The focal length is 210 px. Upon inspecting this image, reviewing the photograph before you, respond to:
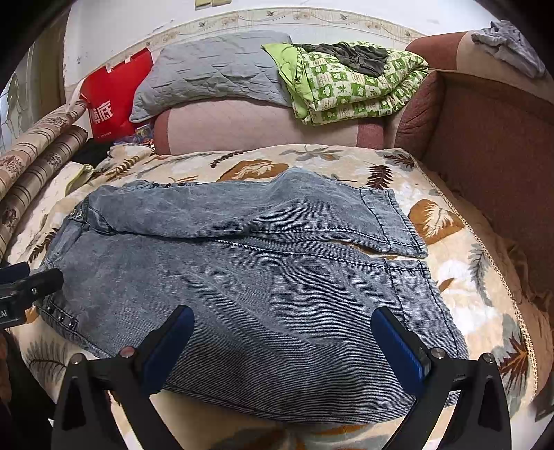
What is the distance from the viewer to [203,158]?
514 mm

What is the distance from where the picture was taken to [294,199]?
9.63 inches

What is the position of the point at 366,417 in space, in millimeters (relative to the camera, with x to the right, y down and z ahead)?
(62, 125, 106)

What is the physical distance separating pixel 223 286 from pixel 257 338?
0.065 metres

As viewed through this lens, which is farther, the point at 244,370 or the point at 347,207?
the point at 347,207

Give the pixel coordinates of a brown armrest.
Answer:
(492, 138)

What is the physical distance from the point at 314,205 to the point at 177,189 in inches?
8.57

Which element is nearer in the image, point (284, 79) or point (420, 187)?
point (420, 187)

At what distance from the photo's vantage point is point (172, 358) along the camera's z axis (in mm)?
74

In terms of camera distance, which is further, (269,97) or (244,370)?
(269,97)

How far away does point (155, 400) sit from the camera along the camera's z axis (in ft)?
0.379

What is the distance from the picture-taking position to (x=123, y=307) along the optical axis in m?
0.169

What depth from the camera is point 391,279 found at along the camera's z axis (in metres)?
0.198

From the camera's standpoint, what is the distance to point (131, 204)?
0.254m

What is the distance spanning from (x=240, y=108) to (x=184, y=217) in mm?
464

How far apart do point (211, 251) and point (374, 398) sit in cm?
22.1

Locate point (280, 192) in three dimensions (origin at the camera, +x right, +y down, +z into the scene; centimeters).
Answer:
(0.0, -6.8, 27.9)

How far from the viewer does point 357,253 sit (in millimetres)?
220
